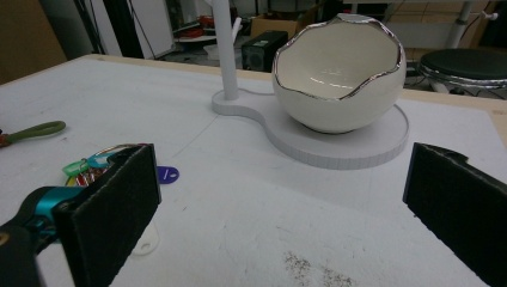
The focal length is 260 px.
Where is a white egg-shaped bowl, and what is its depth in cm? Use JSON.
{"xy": [337, 74], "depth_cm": 31.6}
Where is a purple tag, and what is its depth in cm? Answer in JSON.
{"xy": [168, 175], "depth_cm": 26.3}
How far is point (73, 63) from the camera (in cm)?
58.9
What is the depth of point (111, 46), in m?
1.82
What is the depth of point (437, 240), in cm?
19.3
